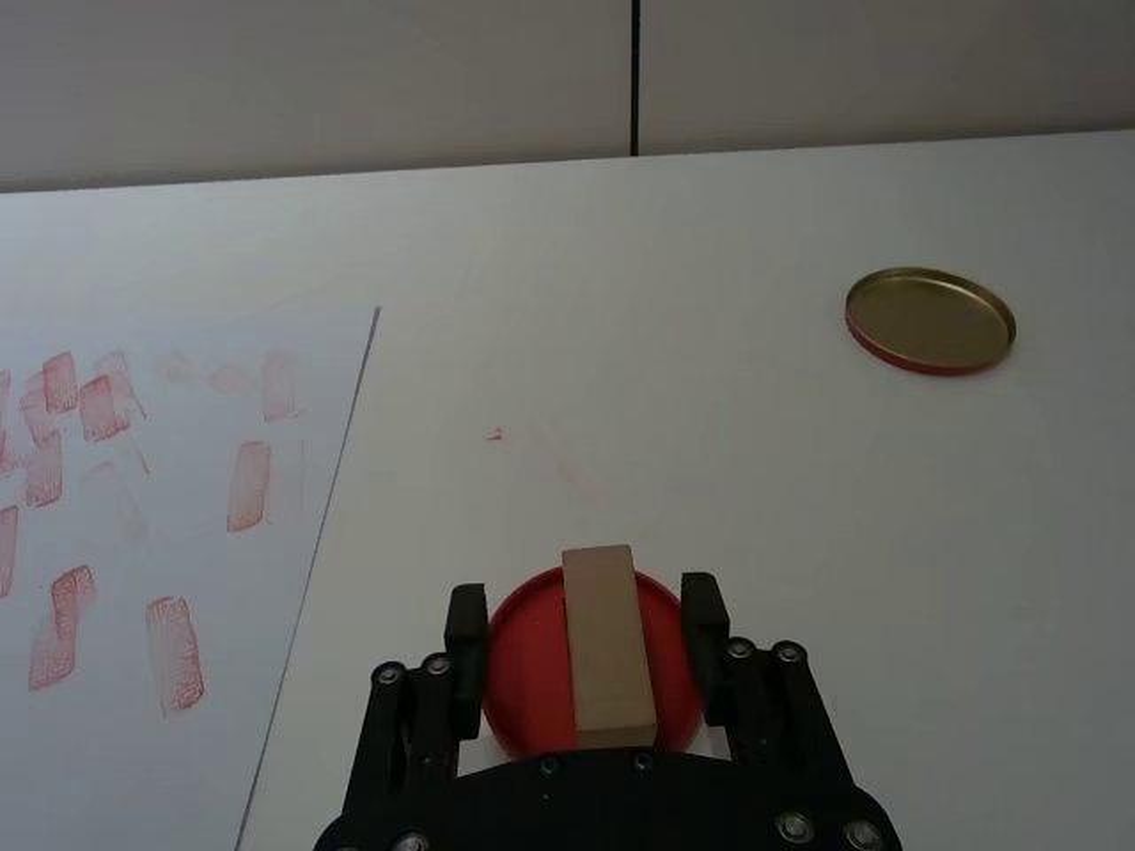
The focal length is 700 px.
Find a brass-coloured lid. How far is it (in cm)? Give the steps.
Location: (930, 318)
Edge pixels: (846, 321), (1015, 321)
Apparent span = 1015 - 846 = 169 px
Real span ~ 6.8 cm
Depth = focal length * real span / apparent span = 700 * 6.8 / 169 = 28.2 cm
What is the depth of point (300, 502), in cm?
24.9
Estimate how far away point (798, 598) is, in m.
0.216
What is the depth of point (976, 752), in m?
0.184
